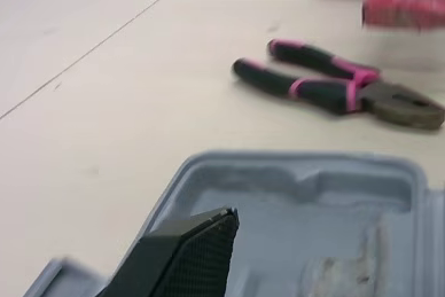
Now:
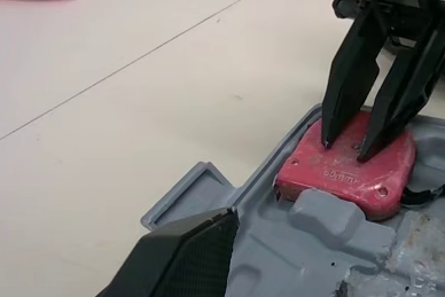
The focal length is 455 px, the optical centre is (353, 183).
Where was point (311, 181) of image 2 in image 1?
hidden
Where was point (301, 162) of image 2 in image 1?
hidden
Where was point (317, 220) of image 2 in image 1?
hidden
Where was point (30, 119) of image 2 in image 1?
out of view
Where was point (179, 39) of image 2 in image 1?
[14, 110]
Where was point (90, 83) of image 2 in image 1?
out of view
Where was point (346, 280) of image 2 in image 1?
out of view
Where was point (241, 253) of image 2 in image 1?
out of view
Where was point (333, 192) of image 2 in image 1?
hidden
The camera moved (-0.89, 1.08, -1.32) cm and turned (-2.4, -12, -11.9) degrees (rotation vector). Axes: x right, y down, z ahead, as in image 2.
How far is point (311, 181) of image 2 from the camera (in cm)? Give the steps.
Match in image 1: hidden, so can't triangulate
Depth by eye ≈ 20.9 cm
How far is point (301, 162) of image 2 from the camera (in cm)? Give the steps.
Match in image 1: hidden, so can't triangulate
Depth by eye ≈ 21.6 cm
